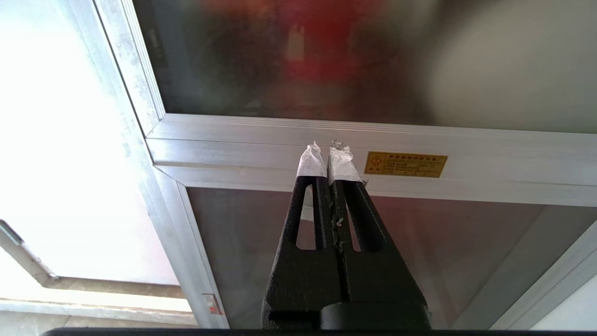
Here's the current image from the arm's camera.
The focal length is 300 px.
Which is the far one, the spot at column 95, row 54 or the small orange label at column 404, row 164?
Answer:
It's the small orange label at column 404, row 164.
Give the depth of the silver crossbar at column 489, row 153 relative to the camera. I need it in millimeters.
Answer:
Around 335 mm.
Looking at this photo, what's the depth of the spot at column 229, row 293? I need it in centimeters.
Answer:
56.9 cm or so.
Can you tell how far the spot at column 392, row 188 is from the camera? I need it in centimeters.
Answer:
The depth is 36.9 cm.
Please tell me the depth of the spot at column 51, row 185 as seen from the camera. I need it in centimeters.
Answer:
The camera is 73.4 cm from the spot at column 51, row 185.
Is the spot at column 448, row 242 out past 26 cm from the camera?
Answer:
Yes.
